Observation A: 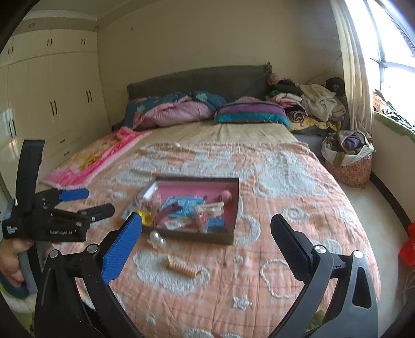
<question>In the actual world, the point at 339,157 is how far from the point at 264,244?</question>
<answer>129.3 cm</answer>
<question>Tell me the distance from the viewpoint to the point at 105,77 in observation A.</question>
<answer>214.1 cm</answer>
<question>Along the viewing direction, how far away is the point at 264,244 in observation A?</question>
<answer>30.7 cm</answer>
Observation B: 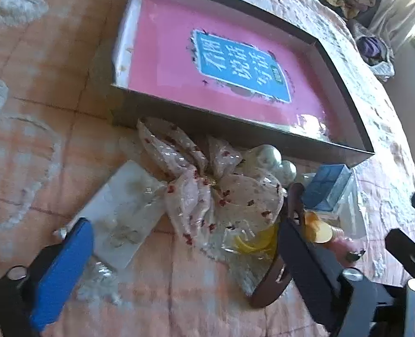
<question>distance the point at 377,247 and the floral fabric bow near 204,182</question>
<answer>27.3 cm</answer>
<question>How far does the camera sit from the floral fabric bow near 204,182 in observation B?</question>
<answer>15.6 cm</answer>
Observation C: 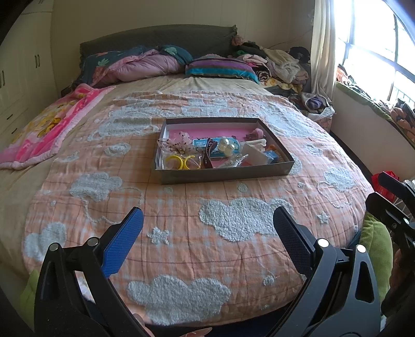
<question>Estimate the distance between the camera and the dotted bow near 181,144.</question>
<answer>35.8 cm</answer>
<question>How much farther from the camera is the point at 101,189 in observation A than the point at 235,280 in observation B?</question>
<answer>40.9 cm</answer>
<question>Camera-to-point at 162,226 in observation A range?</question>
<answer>39.2 cm</answer>
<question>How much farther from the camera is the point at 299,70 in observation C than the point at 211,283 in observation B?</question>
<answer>126.2 cm</answer>
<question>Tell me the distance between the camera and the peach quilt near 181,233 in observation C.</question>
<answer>23.7 cm</answer>
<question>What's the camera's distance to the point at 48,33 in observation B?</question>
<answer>17.9 cm</answer>
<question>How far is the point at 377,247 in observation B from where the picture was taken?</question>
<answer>27.1 cm</answer>
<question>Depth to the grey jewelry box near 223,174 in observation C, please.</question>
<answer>30.8 cm</answer>
